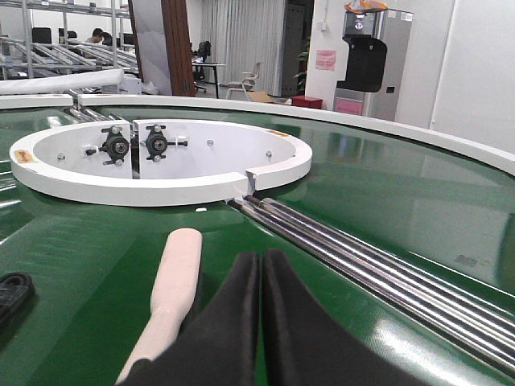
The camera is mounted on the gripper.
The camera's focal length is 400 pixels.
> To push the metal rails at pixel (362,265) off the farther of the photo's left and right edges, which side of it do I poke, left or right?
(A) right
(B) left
(A) right
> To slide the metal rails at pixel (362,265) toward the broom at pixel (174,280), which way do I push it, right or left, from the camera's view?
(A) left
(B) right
(A) left
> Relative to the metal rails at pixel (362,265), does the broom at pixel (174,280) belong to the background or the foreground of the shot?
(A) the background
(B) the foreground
(B) the foreground
